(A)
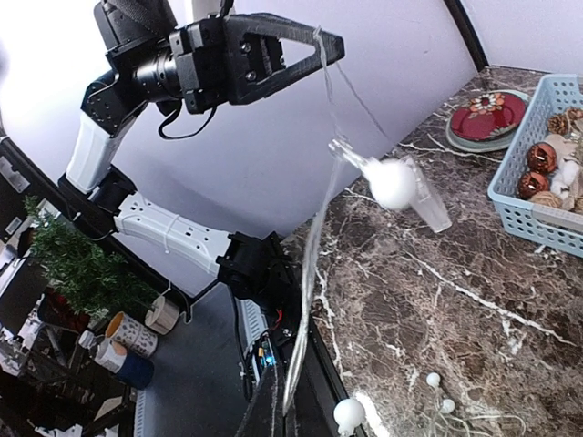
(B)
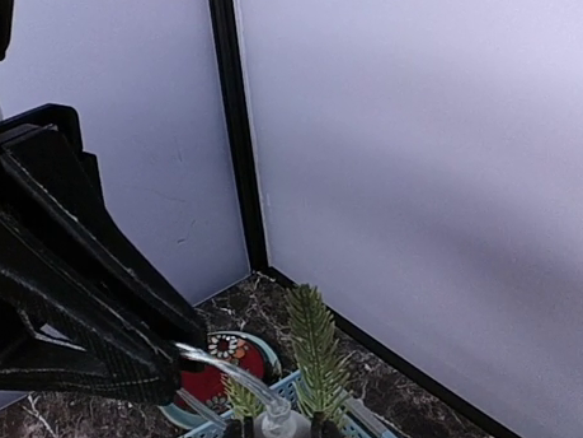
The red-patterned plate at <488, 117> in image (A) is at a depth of 48.6 cm.
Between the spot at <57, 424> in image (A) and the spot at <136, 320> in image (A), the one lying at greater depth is the spot at <57, 424> in image (A).
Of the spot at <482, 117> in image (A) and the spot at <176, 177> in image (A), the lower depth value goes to the spot at <482, 117> in image (A).
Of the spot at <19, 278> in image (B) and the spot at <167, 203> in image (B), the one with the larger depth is the spot at <167, 203> in image (B).
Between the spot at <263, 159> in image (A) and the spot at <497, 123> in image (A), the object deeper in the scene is the spot at <263, 159> in image (A).
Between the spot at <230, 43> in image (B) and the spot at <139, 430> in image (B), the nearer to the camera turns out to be the spot at <139, 430> in image (B).
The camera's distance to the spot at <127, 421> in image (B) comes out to 58.3 cm.
